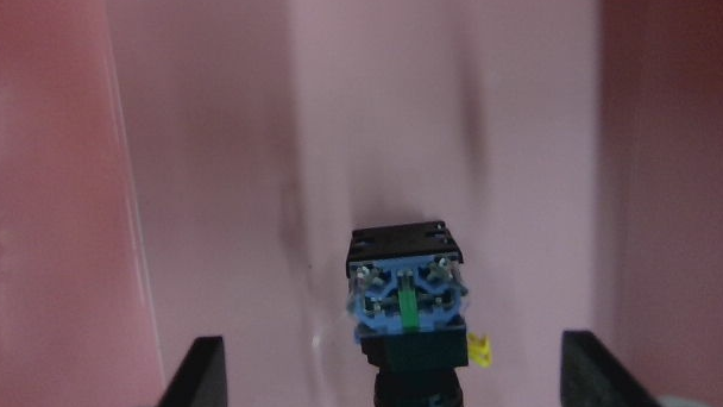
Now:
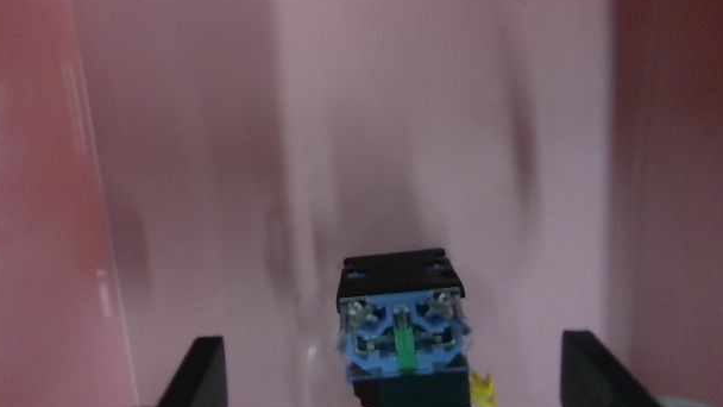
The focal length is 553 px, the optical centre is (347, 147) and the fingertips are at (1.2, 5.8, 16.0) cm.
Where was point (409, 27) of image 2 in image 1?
[413, 19]
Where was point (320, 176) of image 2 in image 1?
[330, 156]
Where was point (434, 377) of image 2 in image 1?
[435, 335]
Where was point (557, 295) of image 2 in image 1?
[548, 264]
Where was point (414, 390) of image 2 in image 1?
[416, 347]
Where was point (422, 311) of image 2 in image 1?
[424, 274]
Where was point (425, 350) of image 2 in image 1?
[426, 310]
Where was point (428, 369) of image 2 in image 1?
[429, 327]
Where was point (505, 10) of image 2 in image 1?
[502, 2]
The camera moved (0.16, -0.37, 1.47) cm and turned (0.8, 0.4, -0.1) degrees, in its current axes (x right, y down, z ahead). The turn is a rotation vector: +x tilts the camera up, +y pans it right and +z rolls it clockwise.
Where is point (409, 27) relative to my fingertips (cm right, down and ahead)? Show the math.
Match in image 1: (413, 19)
Lens distortion: small
Corrected for the turn = (413, 19) rotated by (-0.8, -0.4, 0.1) degrees = (409, 27)
Disparity in x = 409 - 409 = 0 px, too small to triangulate
Estimated depth: about 16.0 cm
Right of the camera = (x - centre x) * depth / focal length = (409 - 347) * 16.0 / 553 = 1.8 cm
Down from the camera = (y - centre y) * depth / focal length = (27 - 147) * 16.0 / 553 = -3.5 cm
From the fingertips = (right, down, depth) - fingertips = (1.8, -3.5, 16.0) - (1.2, 5.8, 16.0) = (0.6, -9.3, 0.0) cm
Would closing now pinch that exact spot? no
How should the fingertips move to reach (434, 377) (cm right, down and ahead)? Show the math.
Match in image 1: (435, 335)
Lens distortion: small
Corrected for the turn = (435, 335) rotated by (-0.8, -0.4, 0.1) degrees = (431, 344)
Disparity in y = 344 - 377 = -33 px
Pixels from centre = 344 - 147 = 197 px
Depth = (focal length * move down - pixels from centre * move ahead) / disparity = (553 * (-0.37) - 197 * 1.47) / (-33) = (-204.61 - 289.59) / (-33) = -494.2 / (-33) = 15.0 cm
Right of the camera = (x - centre x) * depth / focal length = (434 - 347) * 15.0 / 553 = 2.4 cm
Down from the camera = (y - centre y) * depth / focal length = (377 - 147) * 15.0 / 553 = 6.2 cm
From the fingertips = (right, down, depth) - fingertips = (2.4, 6.2, 15.0) - (1.2, 5.8, 16.0) = (1.2, 0.4, -1.0) cm
Would closing now pinch that exact spot? yes
